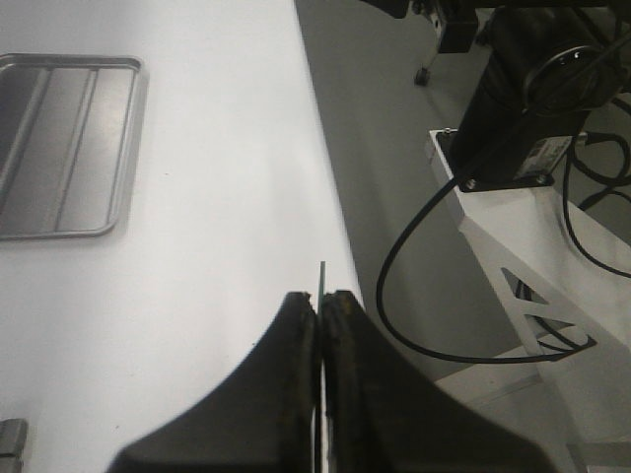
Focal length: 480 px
Q1. Taking depth into account, what's the distance between the spot at pixel x=577, y=89 and the spot at pixel x=531, y=353?
a. 45.6 in b. 24.0 in c. 12.6 in d. 6.7 in
A1. c.

Q2. quick q: the spot at pixel x=264, y=66 under 10 in from the cam?
a. No b. Yes
A2. a.

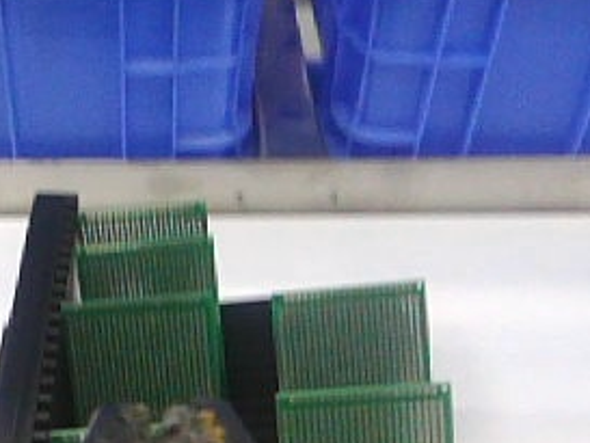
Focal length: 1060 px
Q3. Taking depth into account, what's the distance between the spot at pixel x=199, y=256 and the spot at pixel x=385, y=266?
a. 7.1 in b. 1.7 in c. 0.9 in d. 3.5 in
A3. a.

Q4. quick q: the spot at pixel x=132, y=83 under 10 in from the cam?
a. Yes b. No
A4. b.

